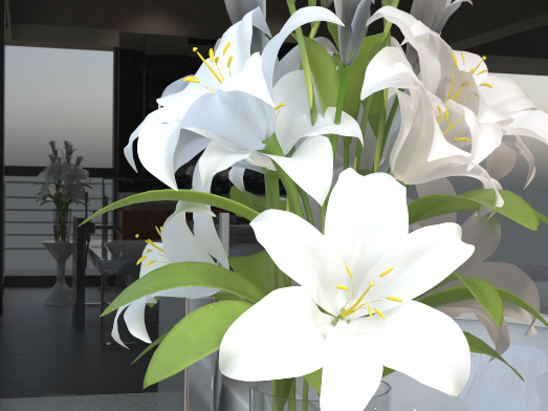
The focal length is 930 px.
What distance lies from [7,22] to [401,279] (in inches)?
140

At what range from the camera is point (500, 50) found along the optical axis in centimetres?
459

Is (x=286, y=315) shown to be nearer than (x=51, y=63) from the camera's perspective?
Yes

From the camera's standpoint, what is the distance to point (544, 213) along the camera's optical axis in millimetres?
4672

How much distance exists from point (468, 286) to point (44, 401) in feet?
11.4

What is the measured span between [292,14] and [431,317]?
0.30 meters

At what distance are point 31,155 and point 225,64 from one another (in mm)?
3340

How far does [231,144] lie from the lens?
82cm

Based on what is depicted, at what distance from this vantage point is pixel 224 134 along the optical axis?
30.5 inches

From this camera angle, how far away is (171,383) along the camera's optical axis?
206 cm

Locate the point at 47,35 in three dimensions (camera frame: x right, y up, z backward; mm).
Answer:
(-974, 732, -4027)

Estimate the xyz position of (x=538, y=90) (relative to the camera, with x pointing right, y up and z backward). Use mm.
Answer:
(1320, 573, -4645)

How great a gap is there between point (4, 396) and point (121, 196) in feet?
3.28

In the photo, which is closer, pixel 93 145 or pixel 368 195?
pixel 368 195

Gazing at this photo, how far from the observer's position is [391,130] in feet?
3.37

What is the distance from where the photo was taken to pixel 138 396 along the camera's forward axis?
4.09m

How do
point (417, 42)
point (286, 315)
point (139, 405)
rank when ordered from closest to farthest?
1. point (286, 315)
2. point (417, 42)
3. point (139, 405)

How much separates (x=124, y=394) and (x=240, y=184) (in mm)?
3273

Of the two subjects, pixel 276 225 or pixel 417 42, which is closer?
pixel 276 225

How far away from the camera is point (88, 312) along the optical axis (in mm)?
4099

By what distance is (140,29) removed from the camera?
4129mm

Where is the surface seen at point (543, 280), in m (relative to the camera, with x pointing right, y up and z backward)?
(1.36, -0.38, -4.68)

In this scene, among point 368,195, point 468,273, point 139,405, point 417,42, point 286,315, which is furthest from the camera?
point 139,405
